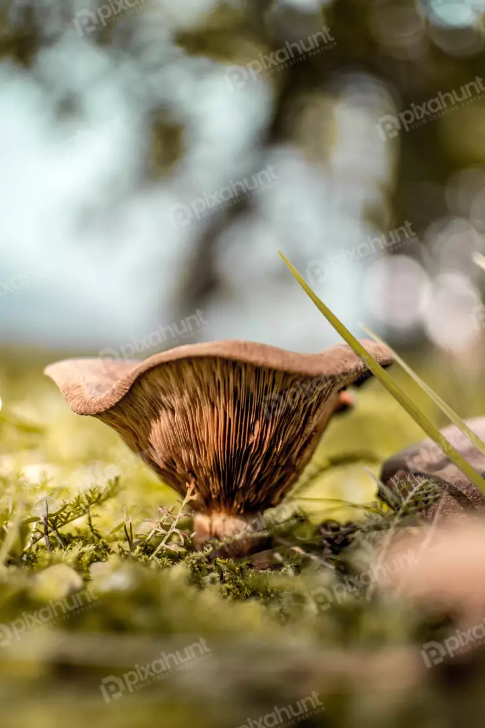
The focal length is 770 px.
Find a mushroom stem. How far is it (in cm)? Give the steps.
Location: (230, 531)
Opposite edges: (193, 524), (268, 540)
Apparent size = sqrt((268 - 193)**2 + (540 - 524)**2) = 77 px
True size ~ 1.8 cm
Depth = focal length * true size / apparent size = 770 * 1.8 / 77 = 18.0 cm
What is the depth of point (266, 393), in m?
0.160
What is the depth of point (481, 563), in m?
0.118
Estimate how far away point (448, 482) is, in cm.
16.7
